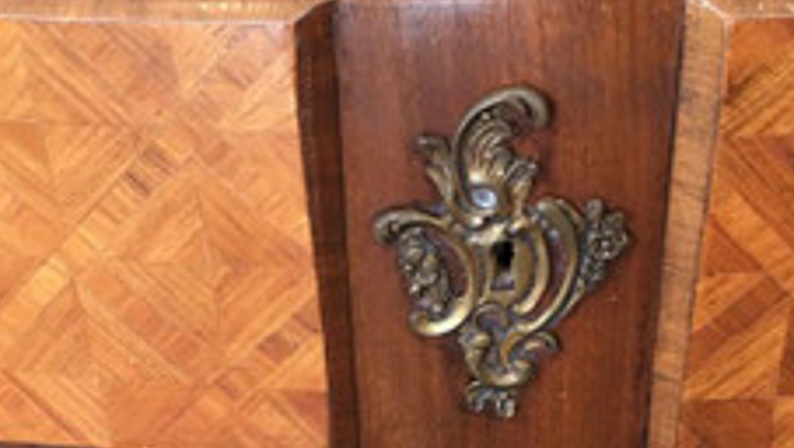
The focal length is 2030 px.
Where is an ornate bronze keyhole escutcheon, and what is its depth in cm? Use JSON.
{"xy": [498, 250], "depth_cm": 57.3}
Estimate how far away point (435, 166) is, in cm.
55.9
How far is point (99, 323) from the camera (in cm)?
59.3
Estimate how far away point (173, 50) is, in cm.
55.1
